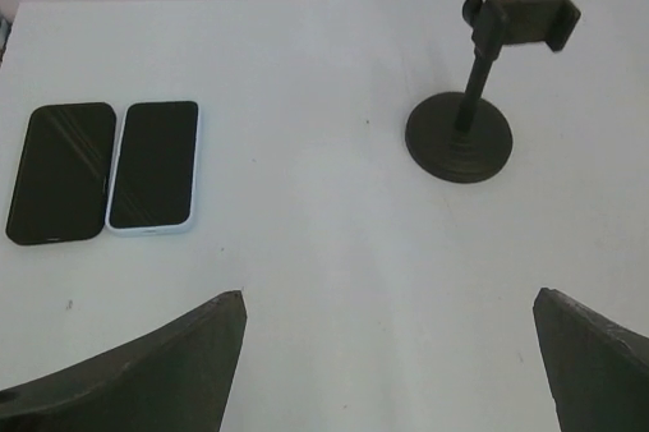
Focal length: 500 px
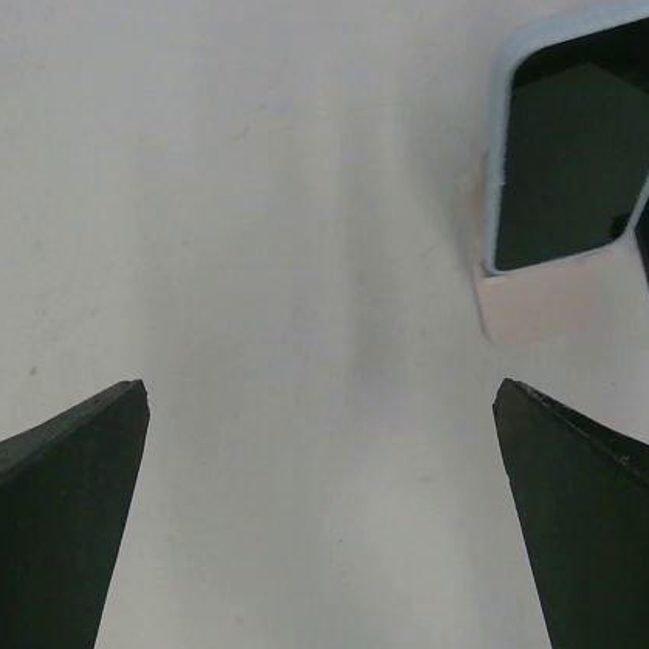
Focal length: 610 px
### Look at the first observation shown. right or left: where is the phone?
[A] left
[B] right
A

